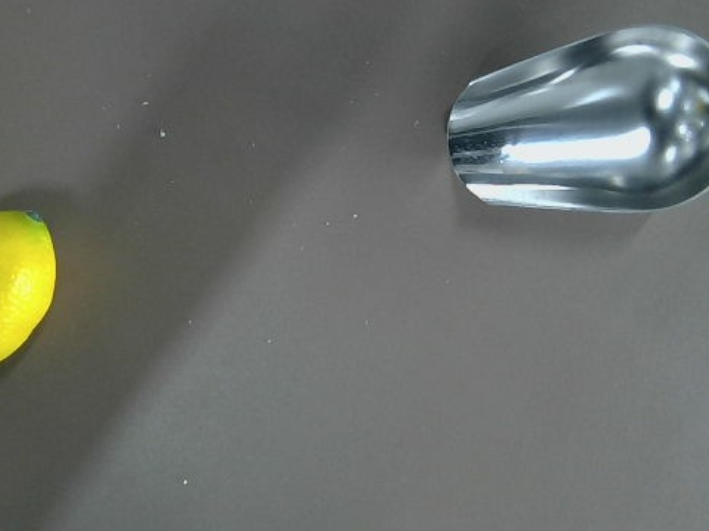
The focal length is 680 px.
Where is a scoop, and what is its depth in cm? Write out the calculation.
Position in the image: (622, 121)
Endpoints: (633, 28), (633, 211)
Size in the image = 211 - 28 = 183 px
Actual size ≈ 9.7 cm
Depth = focal length * actual size / size in the image = 680 * 9.7 / 183 = 36.0 cm
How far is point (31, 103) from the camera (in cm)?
37.9
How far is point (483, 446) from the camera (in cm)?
39.3
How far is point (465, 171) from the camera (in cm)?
38.5
